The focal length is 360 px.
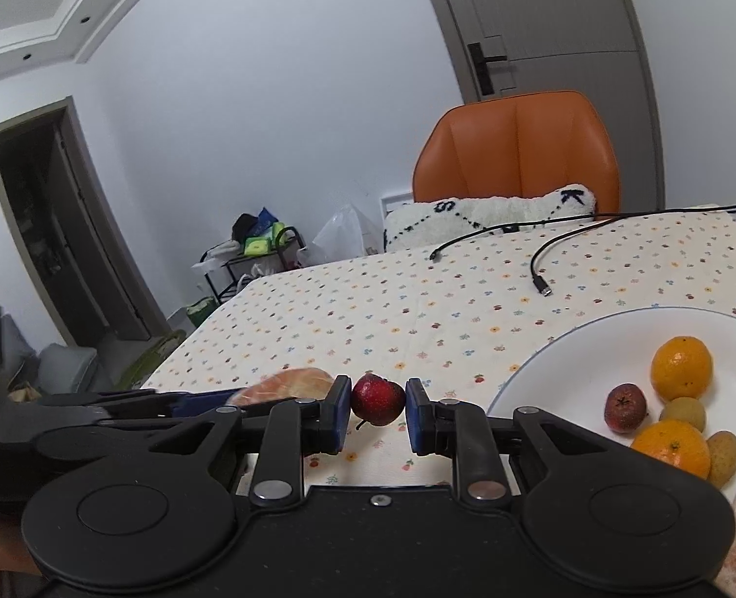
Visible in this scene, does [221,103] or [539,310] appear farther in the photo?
[221,103]

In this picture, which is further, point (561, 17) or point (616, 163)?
point (561, 17)

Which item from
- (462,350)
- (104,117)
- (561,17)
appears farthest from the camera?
(104,117)

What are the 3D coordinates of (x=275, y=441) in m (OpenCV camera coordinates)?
(-0.021, 0.032, 0.075)

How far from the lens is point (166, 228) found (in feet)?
7.496

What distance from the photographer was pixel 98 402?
0.162 metres

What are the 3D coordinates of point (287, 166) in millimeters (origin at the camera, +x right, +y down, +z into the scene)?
(-420, -688, 1787)

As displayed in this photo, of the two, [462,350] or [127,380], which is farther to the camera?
[127,380]

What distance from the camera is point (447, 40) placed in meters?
1.231

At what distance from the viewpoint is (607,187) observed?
1.765ft

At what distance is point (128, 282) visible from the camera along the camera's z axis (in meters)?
2.364

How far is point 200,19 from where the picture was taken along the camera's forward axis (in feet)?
4.675

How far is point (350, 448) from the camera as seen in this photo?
22.4cm

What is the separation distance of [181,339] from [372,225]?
162.9 centimetres

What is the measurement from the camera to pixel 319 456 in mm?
225

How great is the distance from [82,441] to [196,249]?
8.108ft

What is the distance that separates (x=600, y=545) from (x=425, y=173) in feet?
2.777

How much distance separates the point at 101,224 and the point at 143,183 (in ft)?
1.550

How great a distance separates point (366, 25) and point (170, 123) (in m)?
1.330

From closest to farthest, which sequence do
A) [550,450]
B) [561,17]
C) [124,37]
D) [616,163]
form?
[550,450]
[616,163]
[561,17]
[124,37]

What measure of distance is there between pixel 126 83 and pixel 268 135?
4.188 ft

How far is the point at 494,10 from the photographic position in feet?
3.590

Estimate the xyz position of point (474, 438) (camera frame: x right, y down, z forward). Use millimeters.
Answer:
(25, 33, 79)
